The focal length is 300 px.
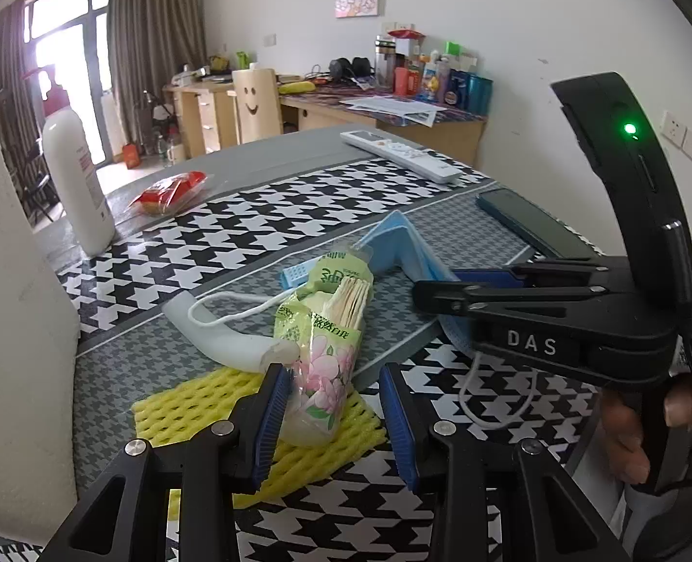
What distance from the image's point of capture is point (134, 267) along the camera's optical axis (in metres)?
0.205

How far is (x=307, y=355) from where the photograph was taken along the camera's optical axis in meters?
0.115

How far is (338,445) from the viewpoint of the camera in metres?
0.118

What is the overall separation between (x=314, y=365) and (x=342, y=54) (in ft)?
5.407

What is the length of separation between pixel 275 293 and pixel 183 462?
0.139 metres

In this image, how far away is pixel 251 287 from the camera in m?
0.197

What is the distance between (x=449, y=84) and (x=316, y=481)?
116.5 cm

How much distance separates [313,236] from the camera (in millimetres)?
243

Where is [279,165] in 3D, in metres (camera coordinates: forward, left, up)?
(0.355, 0.083, 0.148)

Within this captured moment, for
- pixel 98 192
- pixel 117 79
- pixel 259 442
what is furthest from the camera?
pixel 117 79

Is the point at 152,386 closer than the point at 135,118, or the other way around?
the point at 152,386

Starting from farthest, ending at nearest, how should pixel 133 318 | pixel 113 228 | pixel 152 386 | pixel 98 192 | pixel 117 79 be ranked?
pixel 117 79 → pixel 113 228 → pixel 98 192 → pixel 133 318 → pixel 152 386

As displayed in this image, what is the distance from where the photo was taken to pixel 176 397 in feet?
0.404

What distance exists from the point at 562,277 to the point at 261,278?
7.70 inches

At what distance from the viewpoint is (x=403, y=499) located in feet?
0.350

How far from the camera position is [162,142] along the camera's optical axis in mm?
2180

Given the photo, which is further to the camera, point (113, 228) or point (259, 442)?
point (113, 228)

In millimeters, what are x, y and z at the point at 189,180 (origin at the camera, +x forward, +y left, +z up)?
(268, 161, 107)

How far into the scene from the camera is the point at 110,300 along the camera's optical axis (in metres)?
0.178

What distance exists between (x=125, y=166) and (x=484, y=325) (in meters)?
3.570

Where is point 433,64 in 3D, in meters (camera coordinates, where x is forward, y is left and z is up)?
(0.863, -0.329, 0.803)

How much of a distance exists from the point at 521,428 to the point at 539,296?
3.14 inches

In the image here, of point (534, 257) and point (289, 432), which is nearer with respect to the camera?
point (289, 432)
